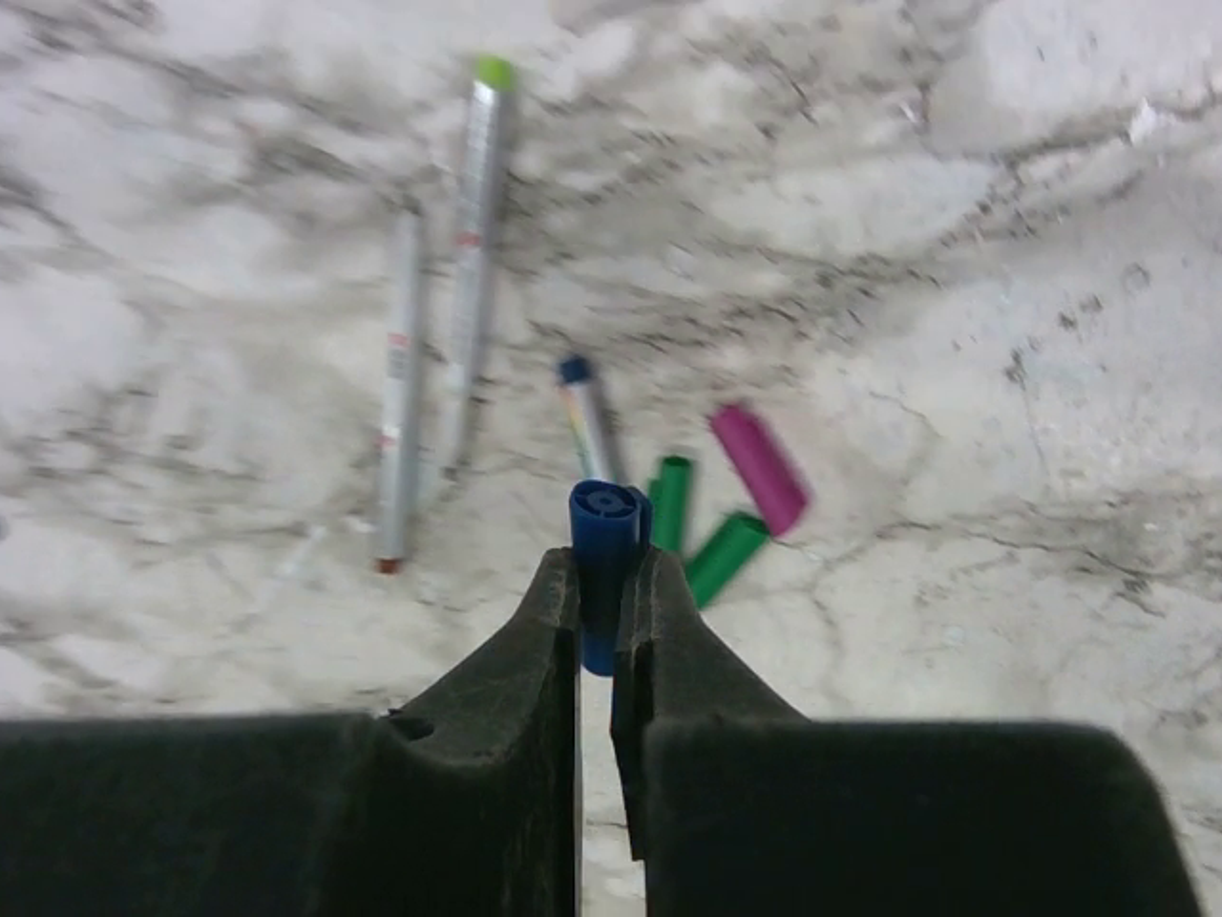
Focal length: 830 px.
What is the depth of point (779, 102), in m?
0.223
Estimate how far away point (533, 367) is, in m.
0.269
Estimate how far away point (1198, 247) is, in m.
0.205
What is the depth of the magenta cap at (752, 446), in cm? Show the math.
Physical size ≈ 4.2 cm
Opposite edges: (728, 403), (796, 525)
Size in the image = sqrt((796 - 728)^2 + (525 - 403)^2) = 140 px
Distance from the camera = focal length * physical size / size in the image = 830 * 4.2 / 140 = 24.9 cm
